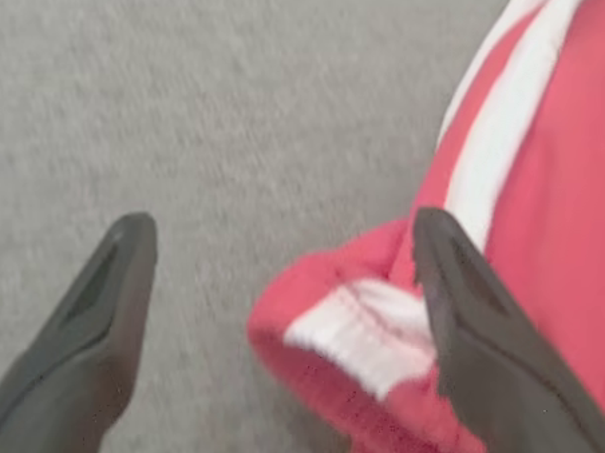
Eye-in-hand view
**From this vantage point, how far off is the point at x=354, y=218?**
~172 mm

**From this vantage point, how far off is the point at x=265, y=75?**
~188 mm

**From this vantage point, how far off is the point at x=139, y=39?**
~180 mm

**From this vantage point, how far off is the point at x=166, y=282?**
~147 mm

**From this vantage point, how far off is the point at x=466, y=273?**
~91 mm

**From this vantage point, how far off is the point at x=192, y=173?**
~163 mm

